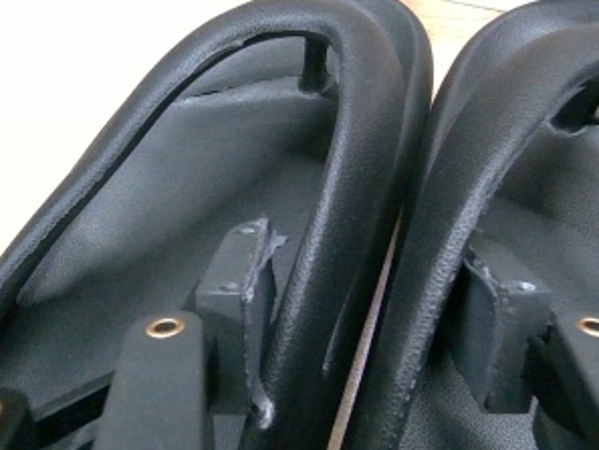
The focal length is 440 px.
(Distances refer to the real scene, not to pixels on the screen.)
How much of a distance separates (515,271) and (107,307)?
10.1cm

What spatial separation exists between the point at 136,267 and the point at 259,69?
0.279 feet

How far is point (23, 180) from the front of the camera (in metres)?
0.189

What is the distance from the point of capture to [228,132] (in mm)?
156

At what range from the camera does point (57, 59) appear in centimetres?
23.0

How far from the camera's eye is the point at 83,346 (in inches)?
4.45

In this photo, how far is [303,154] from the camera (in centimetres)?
14.1

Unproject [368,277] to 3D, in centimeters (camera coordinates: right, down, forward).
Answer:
(1.3, 1.0, 8.3)

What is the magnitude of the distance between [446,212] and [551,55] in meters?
0.039

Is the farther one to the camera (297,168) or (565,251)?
(297,168)

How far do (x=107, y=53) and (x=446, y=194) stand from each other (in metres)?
0.208

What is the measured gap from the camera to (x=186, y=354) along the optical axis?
2.47 inches

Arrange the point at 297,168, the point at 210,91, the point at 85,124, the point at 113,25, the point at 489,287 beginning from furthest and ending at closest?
the point at 113,25 → the point at 85,124 → the point at 210,91 → the point at 297,168 → the point at 489,287

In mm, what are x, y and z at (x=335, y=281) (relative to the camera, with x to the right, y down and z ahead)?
(7, 10, 78)

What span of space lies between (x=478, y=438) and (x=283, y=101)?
0.120 meters

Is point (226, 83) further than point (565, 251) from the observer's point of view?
Yes

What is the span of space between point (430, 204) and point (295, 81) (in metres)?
0.097

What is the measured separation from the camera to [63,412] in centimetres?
6.4

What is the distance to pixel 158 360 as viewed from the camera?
62 mm

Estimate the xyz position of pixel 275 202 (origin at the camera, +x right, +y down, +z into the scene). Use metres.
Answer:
(-0.007, -0.006, 0.129)

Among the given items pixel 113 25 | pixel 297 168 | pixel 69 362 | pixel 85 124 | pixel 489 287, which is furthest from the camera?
pixel 113 25

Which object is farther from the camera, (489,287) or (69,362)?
(69,362)

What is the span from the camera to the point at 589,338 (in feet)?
0.205
